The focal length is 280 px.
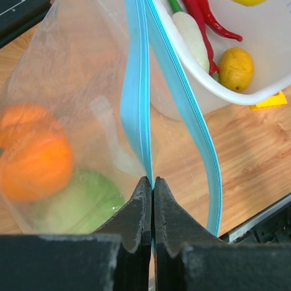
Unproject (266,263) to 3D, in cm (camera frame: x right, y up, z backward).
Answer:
(1.4, -1.4, -3.2)

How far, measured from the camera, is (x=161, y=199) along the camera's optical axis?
10.9 centimetres

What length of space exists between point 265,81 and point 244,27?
0.12m

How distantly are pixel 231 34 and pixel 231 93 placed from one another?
0.835 feet

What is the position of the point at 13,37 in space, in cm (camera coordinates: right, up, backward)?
(-17.1, 13.9, -36.9)

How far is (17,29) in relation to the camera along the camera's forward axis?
369mm

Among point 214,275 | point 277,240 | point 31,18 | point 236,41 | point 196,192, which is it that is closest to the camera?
point 214,275

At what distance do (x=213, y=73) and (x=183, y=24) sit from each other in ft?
0.32

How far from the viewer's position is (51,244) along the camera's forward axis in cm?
3.4

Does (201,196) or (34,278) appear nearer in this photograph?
(34,278)

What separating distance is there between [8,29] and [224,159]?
368 mm

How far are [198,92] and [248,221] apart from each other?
264 millimetres

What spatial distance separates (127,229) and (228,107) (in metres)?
0.47

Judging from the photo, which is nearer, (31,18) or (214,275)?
(214,275)

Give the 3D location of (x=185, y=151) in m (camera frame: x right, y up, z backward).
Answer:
(0.064, -0.010, -0.445)

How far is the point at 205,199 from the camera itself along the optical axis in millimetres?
439

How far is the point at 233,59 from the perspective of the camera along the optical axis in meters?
0.48

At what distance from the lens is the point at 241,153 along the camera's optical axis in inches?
19.60

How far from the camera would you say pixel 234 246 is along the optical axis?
0.110ft

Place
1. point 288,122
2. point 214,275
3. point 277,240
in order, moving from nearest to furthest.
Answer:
point 214,275 → point 277,240 → point 288,122

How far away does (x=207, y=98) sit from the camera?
339 mm

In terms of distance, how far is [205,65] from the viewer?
44.3cm
